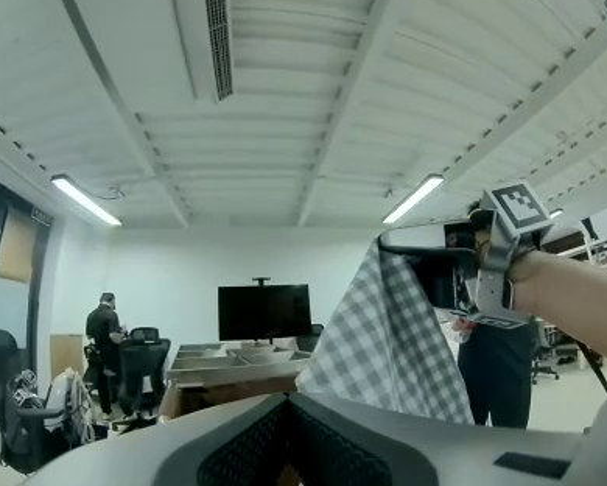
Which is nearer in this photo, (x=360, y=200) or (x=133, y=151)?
(x=133, y=151)

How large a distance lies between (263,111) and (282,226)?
2.094 m

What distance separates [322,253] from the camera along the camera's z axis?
12.379 feet

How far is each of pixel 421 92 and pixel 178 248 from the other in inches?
139.98

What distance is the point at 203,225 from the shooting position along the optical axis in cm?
354.3

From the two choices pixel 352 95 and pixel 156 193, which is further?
pixel 156 193

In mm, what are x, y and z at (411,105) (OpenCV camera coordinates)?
(956, -1243, 1896)

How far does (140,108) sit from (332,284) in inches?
125.41

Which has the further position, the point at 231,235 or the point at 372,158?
the point at 231,235

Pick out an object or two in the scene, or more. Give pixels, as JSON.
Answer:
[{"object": "cloth", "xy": [396, 338]}]

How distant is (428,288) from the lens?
0.235m

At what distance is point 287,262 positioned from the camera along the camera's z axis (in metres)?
3.606

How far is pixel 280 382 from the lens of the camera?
1.743 feet

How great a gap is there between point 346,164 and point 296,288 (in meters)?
1.688

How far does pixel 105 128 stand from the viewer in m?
1.676

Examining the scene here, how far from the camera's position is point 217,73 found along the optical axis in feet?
3.930

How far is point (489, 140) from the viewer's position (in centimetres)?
217.8

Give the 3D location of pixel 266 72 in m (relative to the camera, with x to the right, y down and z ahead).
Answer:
(-0.251, -1.260, 1.556)
